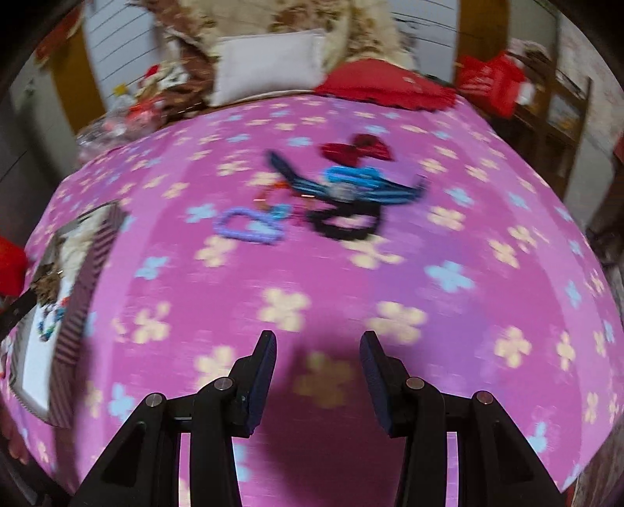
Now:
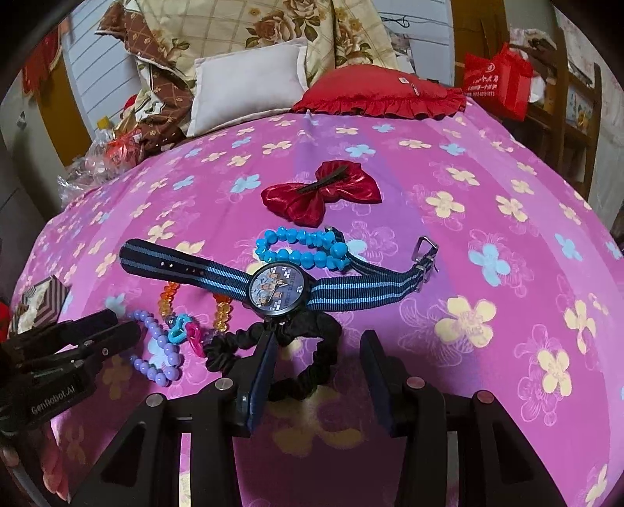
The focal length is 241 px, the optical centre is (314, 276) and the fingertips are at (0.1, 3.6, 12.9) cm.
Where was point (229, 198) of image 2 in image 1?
[290, 149]
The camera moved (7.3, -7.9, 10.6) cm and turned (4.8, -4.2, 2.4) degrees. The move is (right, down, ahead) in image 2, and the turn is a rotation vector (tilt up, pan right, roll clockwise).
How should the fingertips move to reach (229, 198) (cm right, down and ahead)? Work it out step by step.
In image 1: (290, 149)
Lens distortion: significant, but it mostly cancels in the depth
With the camera's turn undone = (290, 149) rotated by (-4.8, 4.2, -2.4) degrees = (304, 175)
Disparity in x = 304 − 229 = 75 px
Pixels from centre = 304 − 314 = -10 px
Depth = (focal length × move right − pixels from centre × move ahead) ÷ disparity = (241 × 7.3 − (-10) × 10.6) ÷ 75 = (1759.3 − (-106)) ÷ 75 = 1865.3 ÷ 75 = 24.9 cm
Right of the camera ≈ -9.5 cm
Down from the camera ≈ -8.8 cm
From the fingertips = (right, down, depth) − fingertips = (-9.5, -8.8, 24.9) − (0.1, 3.6, 12.9) = (-9.6, -12.4, 12.0) cm
Would the fingertips close on that exact spot? no
